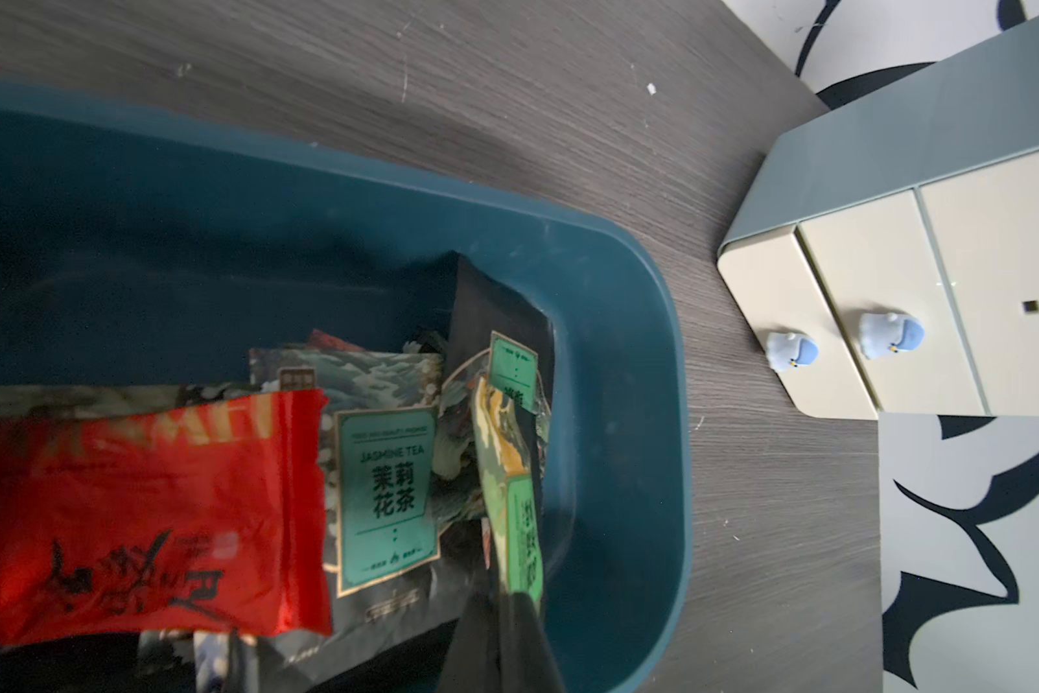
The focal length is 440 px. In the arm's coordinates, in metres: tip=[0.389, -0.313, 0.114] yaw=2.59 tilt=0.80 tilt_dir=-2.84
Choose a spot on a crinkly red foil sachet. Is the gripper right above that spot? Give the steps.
Crinkly red foil sachet: pixel (120, 518)
Where the gripper would land: (395, 562)
Error right in the picture ≈ -0.070 m
Error up in the picture ≈ 0.019 m
Picture right, in the arm's axes = (cos(yaw), sin(yaw)) = (cos(2.59), sin(2.59)) = (-0.852, 0.524)
Picture up, in the arm's axes = (-sin(yaw), cos(yaw)) = (-0.524, -0.852)
Move = error right × picture right + error up × picture up = -0.070 × (-0.852, 0.524) + 0.019 × (-0.524, -0.852) = (0.050, -0.053) m
New position = tip + move = (0.389, -0.313) + (0.050, -0.053) = (0.439, -0.366) m
Length of the move = √(0.050² + (-0.053)²) = 0.073 m
Lined up (within 0.02 m)? 0.073 ≥ 0.02, so no
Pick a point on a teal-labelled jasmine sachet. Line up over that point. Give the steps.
Teal-labelled jasmine sachet: pixel (389, 498)
Where the gripper would land: (395, 562)
Error right in the picture ≈ -0.003 m
Error up in the picture ≈ 0.019 m
Picture right, in the arm's axes = (cos(yaw), sin(yaw)) = (cos(2.59), sin(2.59)) = (-0.852, 0.524)
Picture up, in the arm's axes = (-sin(yaw), cos(yaw)) = (-0.524, -0.852)
Move = error right × picture right + error up × picture up = -0.003 × (-0.852, 0.524) + 0.019 × (-0.524, -0.852) = (-0.007, -0.018) m
New position = tip + move = (0.389, -0.313) + (-0.007, -0.018) = (0.382, -0.331) m
Length of the move = √((-0.007)² + (-0.018)²) = 0.019 m
Lined up already (within 0.02 m)? 0.019 < 0.02, so yes
